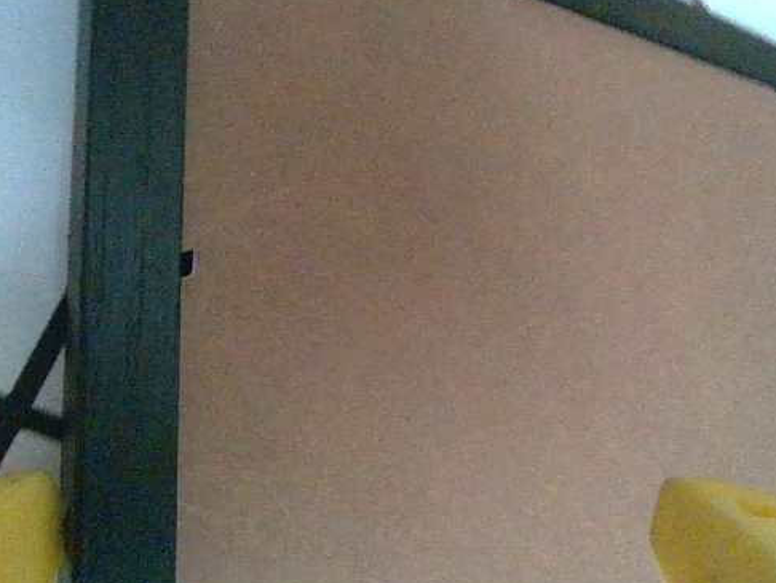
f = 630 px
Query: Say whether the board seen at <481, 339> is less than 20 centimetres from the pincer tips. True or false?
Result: true
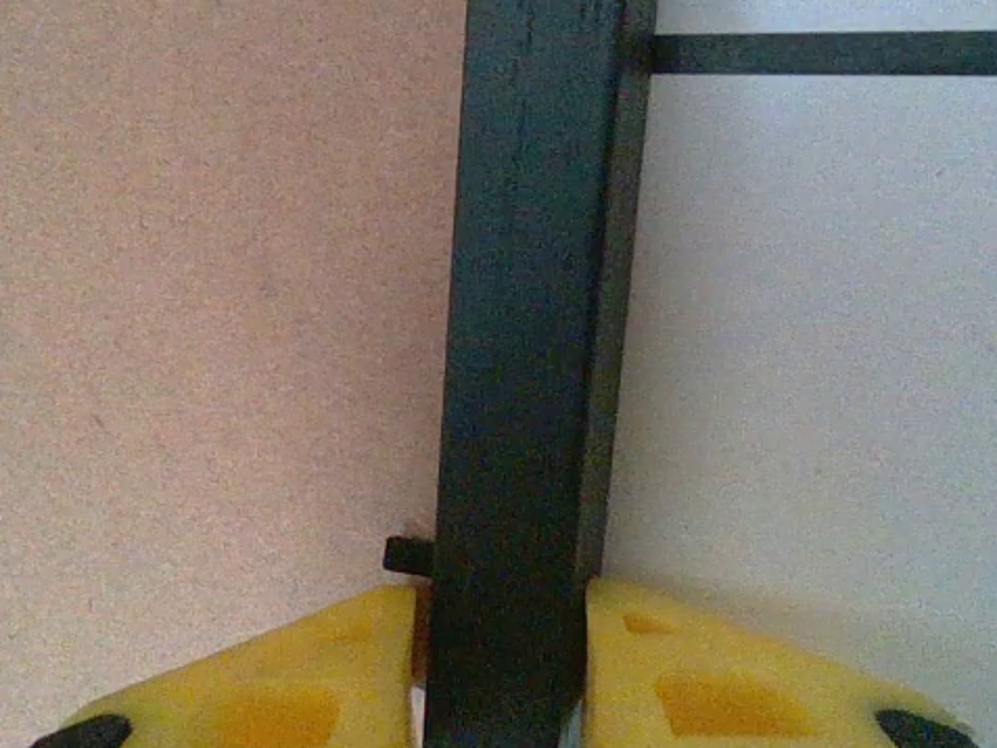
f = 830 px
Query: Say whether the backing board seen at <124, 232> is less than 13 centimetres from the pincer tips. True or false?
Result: true
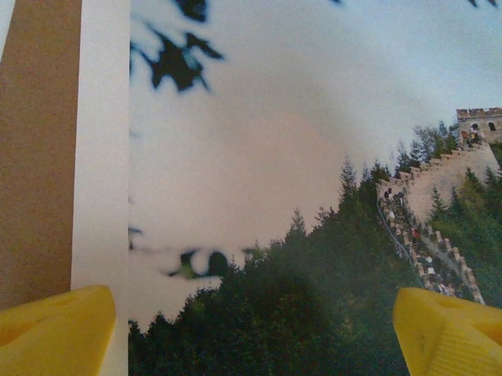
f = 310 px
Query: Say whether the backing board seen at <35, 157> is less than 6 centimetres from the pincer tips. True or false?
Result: false
